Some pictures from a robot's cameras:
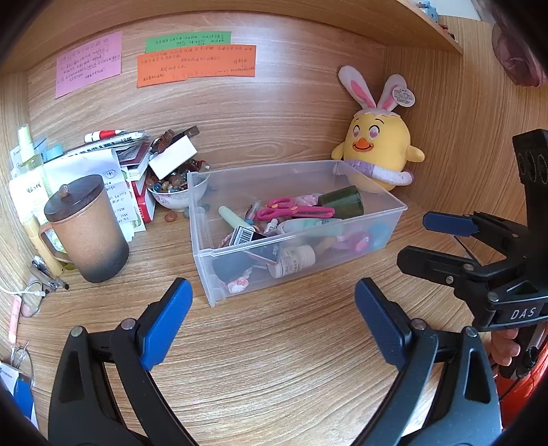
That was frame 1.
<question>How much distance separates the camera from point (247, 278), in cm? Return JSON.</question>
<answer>{"value_cm": 19.6}</answer>
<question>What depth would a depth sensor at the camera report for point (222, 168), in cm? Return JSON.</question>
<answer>{"value_cm": 39.1}</answer>
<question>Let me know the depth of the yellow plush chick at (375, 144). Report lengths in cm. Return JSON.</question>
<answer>{"value_cm": 33.8}</answer>
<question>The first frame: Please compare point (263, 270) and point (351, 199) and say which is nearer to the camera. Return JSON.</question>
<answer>{"value": "point (263, 270)"}</answer>
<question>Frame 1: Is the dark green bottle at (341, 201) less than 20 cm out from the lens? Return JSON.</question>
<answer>{"value": false}</answer>
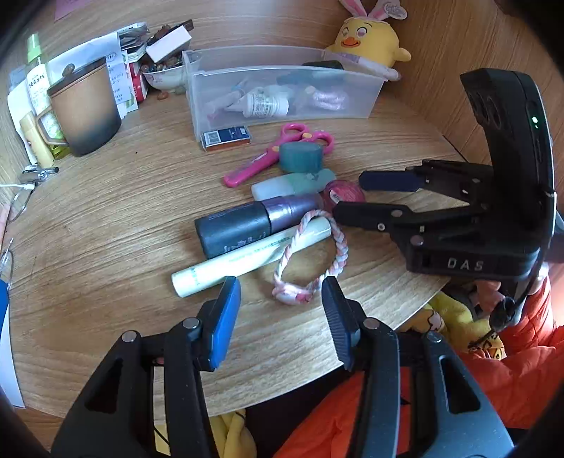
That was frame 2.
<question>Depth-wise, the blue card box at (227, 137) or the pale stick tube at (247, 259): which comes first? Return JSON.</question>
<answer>{"value": "pale stick tube"}</answer>
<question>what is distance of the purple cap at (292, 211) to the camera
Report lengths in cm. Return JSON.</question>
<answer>{"value_cm": 14.1}</answer>
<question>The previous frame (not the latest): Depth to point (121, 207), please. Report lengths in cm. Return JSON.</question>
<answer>{"value_cm": 24.6}</answer>
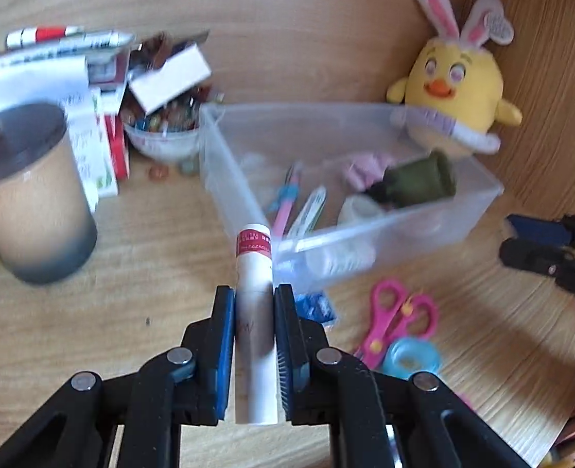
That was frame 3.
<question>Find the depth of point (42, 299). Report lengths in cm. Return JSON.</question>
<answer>{"value_cm": 18.0}</answer>
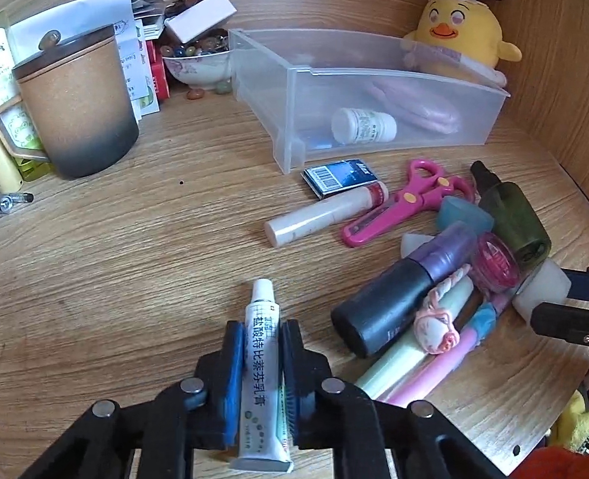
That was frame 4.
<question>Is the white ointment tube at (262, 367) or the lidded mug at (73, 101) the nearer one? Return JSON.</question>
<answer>{"value": "white ointment tube"}</answer>
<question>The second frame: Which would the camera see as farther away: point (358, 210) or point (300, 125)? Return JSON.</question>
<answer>{"value": "point (300, 125)"}</answer>
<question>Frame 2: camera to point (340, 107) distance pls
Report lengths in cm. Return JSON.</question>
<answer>{"value_cm": 25.1}</answer>
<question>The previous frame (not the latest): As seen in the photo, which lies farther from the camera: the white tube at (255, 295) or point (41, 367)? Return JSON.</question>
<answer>{"value": "point (41, 367)"}</answer>
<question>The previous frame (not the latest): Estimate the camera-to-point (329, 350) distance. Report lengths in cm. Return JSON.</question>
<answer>{"value_cm": 8.3}</answer>
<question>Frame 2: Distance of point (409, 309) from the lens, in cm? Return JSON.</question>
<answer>{"value_cm": 12.8}</answer>
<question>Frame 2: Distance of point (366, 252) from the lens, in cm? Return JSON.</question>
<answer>{"value_cm": 15.2}</answer>
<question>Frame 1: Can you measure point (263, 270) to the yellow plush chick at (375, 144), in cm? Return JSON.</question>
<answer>{"value_cm": 30.7}</answer>
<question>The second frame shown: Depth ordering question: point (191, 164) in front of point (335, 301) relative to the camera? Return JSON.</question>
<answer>{"value": false}</answer>
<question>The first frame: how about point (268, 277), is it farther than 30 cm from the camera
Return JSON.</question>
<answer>{"value": false}</answer>
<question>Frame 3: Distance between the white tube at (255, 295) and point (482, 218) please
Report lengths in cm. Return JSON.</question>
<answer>{"value_cm": 34.9}</answer>
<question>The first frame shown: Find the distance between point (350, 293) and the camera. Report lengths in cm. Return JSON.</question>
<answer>{"value_cm": 21.9}</answer>
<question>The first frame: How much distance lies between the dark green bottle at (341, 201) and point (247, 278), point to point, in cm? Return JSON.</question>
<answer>{"value_cm": 14.7}</answer>
